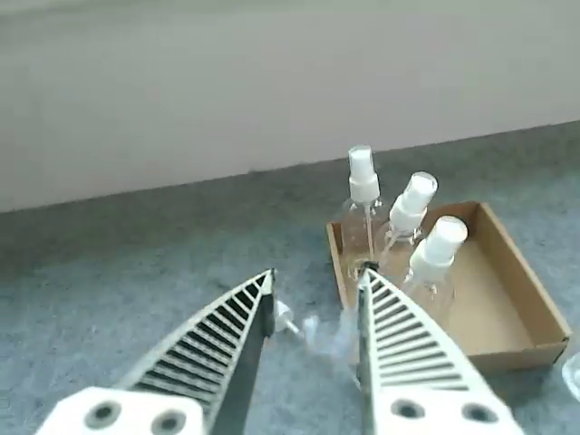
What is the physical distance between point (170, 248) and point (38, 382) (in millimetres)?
169

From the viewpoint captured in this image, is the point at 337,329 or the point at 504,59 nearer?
the point at 337,329

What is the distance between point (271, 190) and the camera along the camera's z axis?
19.51 inches

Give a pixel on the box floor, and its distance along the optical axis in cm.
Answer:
[480,300], 34.9 cm

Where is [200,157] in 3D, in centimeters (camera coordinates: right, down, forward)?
(-11.4, -7.7, 52.5)

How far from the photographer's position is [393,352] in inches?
3.60

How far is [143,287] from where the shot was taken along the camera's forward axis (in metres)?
0.417

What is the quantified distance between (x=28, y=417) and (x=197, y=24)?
1.277 feet

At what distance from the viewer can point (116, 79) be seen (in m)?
0.446

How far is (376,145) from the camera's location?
0.547 m

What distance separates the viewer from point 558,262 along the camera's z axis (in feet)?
1.196

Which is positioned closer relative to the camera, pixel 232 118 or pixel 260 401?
pixel 260 401

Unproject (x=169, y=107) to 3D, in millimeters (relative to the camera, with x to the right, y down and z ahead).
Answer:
(-140, -127, 475)

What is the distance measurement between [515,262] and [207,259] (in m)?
0.287

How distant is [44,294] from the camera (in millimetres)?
430

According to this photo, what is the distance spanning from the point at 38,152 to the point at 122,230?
13.9 centimetres

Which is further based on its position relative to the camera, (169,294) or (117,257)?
(117,257)

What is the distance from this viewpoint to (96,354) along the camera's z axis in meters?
0.368
